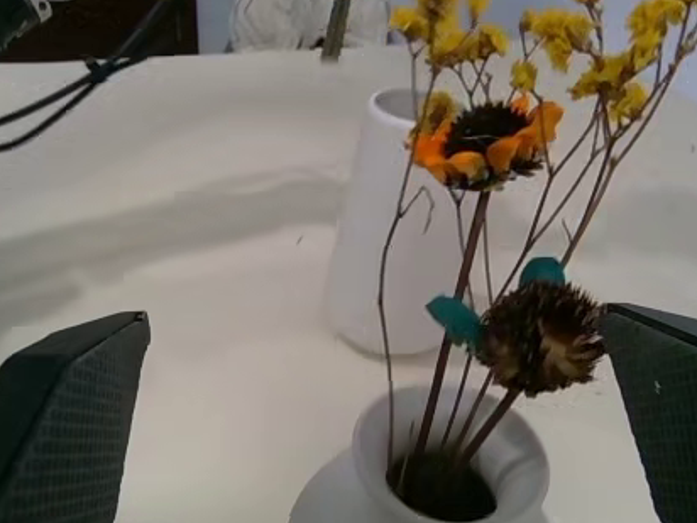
From the camera, how far is the spot at (664, 383)? Roughly is fine. Tell me briefly.

Maybe 9 cm.

Taking the spot at (374, 193) as the reference, how far behind it is the spot at (104, 258) in depth? Roughly is fine. Answer in a sentence.

The spot at (104, 258) is farther by 11 cm.

how far between the spot at (696, 413) and the spot at (628, 317)
Roughly is fine. Tell me briefly.

~2 cm

What's the depth to the spot at (530, 136)? Roughly is fine. Tell me briefly.

Somewhere near 16 cm.

